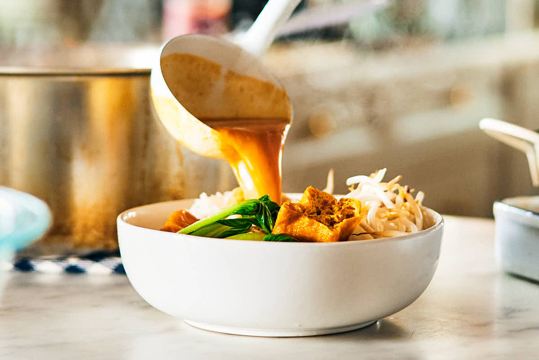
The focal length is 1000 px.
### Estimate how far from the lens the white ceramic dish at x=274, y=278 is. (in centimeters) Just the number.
52.6

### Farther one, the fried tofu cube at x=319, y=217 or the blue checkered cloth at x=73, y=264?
blue checkered cloth

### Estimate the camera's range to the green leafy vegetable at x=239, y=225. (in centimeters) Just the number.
57.6

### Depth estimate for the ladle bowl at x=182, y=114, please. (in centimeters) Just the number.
65.2

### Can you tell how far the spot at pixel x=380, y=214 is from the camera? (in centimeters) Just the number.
63.0

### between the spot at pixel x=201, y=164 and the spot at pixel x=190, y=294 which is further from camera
spot at pixel x=201, y=164

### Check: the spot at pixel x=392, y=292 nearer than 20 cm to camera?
nope

